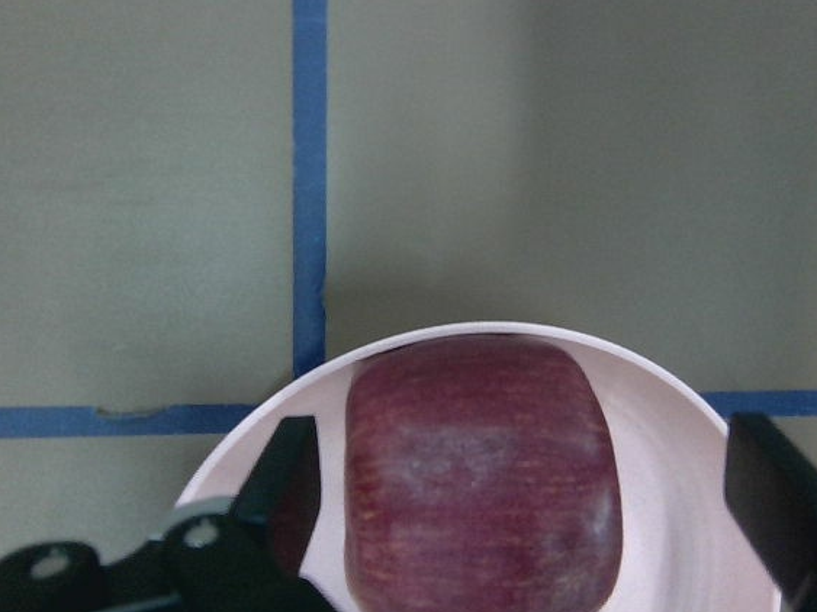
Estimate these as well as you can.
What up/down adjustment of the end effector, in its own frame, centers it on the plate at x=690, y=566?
7.9 cm down
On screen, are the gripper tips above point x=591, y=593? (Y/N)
Y
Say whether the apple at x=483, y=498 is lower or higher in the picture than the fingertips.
lower
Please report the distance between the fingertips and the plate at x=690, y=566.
12.0 cm
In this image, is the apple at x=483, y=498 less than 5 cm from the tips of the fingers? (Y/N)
Y
